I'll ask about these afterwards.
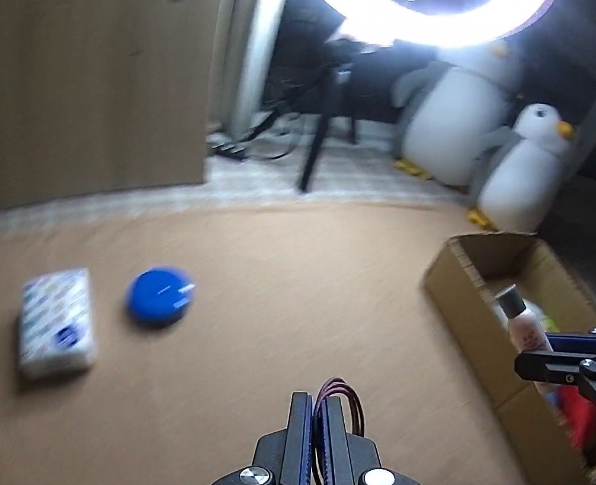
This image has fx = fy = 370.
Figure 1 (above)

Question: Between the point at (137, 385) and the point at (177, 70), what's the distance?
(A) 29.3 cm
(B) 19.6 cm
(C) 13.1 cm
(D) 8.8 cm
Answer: A

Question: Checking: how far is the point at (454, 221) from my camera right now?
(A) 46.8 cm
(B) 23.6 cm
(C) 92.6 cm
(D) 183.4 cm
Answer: A

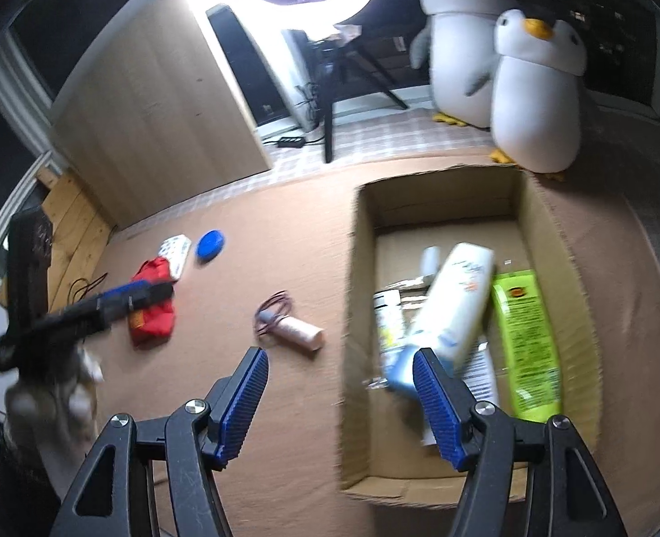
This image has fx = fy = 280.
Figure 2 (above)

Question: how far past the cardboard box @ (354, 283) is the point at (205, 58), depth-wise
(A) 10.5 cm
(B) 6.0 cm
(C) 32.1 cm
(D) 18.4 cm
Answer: A

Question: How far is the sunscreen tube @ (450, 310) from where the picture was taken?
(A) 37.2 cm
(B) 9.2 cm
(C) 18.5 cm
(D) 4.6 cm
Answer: C

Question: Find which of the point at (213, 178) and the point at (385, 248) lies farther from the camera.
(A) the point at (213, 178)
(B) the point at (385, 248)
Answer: A

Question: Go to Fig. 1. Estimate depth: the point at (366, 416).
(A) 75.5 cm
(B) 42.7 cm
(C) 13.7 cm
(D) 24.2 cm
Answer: D

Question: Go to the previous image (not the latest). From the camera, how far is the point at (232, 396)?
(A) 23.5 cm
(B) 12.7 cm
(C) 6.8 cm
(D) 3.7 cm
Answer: A

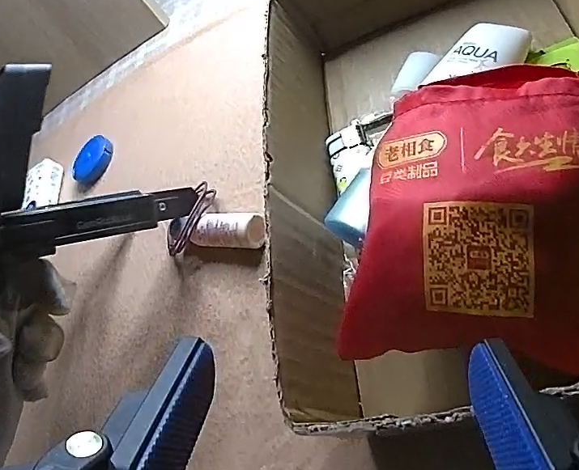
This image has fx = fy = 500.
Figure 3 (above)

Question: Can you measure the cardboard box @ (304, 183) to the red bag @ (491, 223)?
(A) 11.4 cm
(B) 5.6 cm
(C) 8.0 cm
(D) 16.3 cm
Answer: A

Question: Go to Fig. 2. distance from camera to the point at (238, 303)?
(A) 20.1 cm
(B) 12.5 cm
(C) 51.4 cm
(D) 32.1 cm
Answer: D

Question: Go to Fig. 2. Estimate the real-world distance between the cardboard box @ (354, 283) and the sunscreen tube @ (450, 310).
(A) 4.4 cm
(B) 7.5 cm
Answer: B

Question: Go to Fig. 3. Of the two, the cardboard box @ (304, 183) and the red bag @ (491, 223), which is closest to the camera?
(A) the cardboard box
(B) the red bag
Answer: B

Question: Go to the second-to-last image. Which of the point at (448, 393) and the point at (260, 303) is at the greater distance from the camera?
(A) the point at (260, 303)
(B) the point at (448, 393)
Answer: A

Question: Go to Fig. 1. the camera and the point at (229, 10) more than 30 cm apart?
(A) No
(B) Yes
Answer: B

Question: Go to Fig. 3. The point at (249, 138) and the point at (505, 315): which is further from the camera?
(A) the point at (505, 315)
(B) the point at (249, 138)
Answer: B

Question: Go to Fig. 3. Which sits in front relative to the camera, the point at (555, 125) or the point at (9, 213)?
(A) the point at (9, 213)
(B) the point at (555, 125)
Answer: B

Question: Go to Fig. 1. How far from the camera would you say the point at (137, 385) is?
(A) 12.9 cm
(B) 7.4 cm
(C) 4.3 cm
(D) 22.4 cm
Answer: D

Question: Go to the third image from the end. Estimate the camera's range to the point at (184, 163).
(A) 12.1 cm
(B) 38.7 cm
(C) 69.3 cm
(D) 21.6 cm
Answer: B

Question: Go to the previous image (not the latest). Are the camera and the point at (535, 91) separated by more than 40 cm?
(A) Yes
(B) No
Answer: B

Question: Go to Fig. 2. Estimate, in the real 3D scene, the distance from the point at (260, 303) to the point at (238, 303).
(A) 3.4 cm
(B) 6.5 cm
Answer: A

